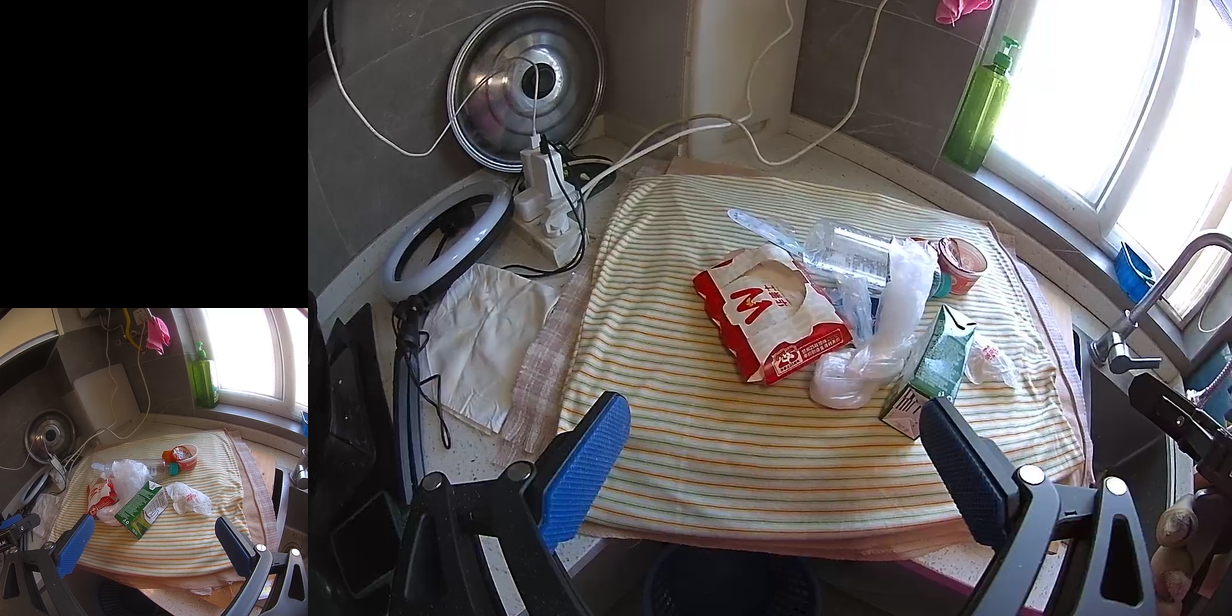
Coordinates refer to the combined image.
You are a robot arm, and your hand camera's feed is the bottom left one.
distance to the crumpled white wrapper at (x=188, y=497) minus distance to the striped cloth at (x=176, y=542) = 5.9 centimetres
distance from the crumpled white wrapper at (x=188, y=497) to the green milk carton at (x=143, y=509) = 10.5 centimetres
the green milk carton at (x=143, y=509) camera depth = 25.5 centimetres
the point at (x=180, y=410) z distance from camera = 62.2 centimetres
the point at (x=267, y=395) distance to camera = 42.5 centimetres
